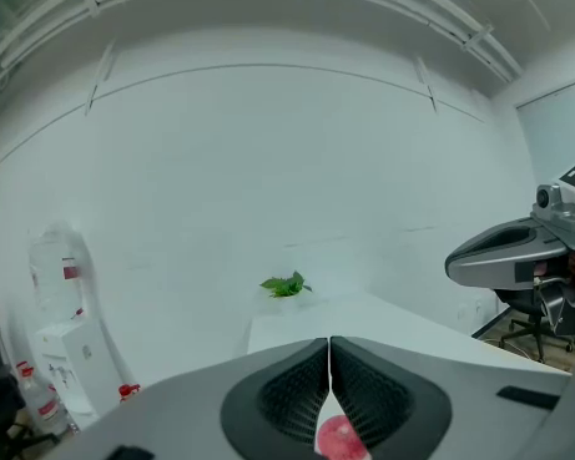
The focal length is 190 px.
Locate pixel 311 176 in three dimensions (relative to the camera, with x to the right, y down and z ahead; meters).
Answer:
(0.118, -0.281, 0.963)

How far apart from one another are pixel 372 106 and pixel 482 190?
4.051 ft

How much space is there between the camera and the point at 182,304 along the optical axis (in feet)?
2.775

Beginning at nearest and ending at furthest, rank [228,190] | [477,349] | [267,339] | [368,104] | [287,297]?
[477,349] < [267,339] < [287,297] < [228,190] < [368,104]

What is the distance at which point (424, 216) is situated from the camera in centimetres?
102.3

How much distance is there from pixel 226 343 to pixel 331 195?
934 mm

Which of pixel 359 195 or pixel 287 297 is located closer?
pixel 287 297

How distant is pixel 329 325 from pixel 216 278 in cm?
56.5

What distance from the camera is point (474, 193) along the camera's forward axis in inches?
43.43

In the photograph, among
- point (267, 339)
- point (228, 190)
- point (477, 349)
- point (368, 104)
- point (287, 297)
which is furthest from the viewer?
point (368, 104)

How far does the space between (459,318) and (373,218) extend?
1.147 m

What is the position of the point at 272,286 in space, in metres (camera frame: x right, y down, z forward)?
(-0.071, 0.251, 0.828)

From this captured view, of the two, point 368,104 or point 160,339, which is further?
point 368,104

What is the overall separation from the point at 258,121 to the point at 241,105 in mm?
146

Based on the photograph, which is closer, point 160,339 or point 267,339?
point 267,339

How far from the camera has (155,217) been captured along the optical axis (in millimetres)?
868

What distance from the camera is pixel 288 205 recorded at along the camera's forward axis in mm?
939

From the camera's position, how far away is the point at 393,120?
105.8cm

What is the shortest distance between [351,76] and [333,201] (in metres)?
0.918

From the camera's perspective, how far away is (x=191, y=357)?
32.33 inches

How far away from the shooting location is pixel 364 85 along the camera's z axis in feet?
3.472

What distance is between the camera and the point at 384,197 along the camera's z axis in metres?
1.000

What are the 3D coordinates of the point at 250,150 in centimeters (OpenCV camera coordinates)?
(-19.6, -40.5, 94.3)
